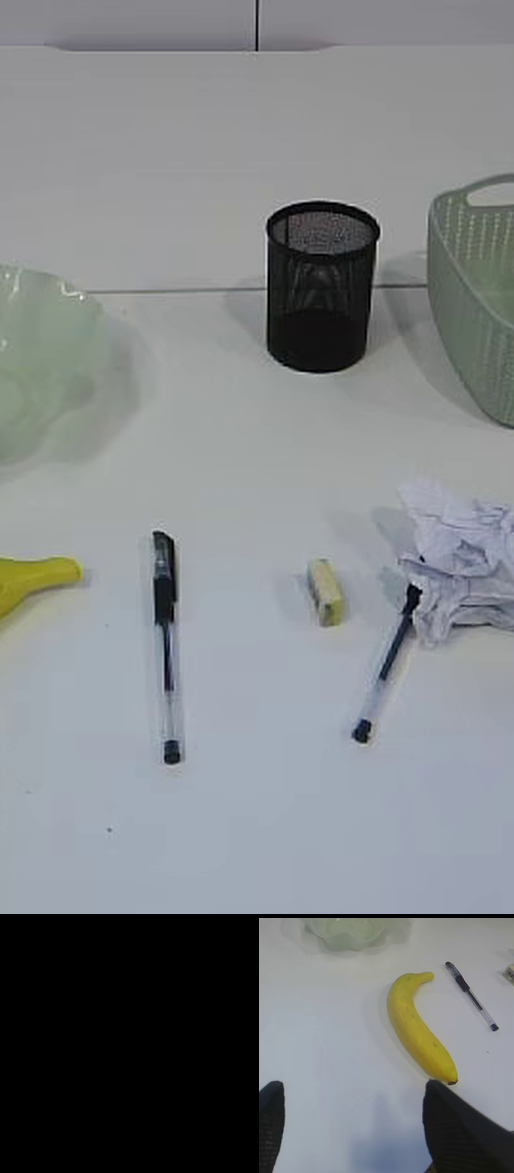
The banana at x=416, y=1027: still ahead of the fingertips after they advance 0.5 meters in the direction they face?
No
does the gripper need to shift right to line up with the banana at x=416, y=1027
Yes
